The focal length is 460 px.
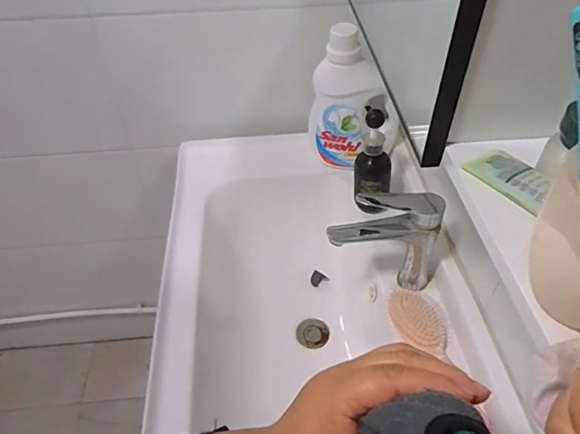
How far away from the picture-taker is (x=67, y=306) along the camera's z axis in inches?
52.12

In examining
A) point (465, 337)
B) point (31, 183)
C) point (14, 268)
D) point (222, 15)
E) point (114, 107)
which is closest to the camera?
point (465, 337)

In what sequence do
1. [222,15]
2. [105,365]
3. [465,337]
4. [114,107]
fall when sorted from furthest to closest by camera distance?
[105,365] → [114,107] → [222,15] → [465,337]

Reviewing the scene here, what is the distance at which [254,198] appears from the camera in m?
0.879

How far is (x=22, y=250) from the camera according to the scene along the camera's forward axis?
47.39 inches

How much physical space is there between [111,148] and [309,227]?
1.550 feet

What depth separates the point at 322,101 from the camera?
0.851 metres

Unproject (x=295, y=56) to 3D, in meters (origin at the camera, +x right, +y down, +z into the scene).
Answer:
(0.011, -0.319, 0.927)

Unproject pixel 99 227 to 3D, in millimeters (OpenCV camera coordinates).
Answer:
(-490, 28, 1194)

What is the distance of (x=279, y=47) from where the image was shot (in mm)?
908

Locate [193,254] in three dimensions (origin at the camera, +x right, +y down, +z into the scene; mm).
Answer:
(-159, 62, 768)

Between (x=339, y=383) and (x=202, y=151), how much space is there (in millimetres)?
735

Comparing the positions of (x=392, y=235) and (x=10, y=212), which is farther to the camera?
(x=10, y=212)

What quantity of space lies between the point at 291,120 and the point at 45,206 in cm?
63.3

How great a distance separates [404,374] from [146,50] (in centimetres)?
77.9

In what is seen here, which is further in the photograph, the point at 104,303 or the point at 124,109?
the point at 104,303

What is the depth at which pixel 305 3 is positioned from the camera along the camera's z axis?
837 millimetres

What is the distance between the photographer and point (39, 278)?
4.130 feet

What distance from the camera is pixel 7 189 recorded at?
107.3cm

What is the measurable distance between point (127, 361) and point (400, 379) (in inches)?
50.77

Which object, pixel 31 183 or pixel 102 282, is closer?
pixel 31 183

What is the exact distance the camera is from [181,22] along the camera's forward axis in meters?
0.819

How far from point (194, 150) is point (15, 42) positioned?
1.200 ft
